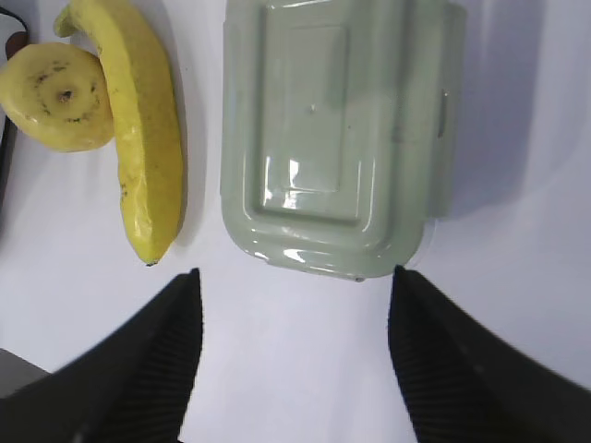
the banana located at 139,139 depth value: 27 cm
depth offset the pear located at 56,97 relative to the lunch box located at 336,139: 9 cm
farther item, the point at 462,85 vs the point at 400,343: the point at 462,85
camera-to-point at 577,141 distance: 20 cm
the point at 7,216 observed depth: 40 cm
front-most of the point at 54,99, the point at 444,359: the point at 444,359
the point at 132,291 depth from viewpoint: 34 cm
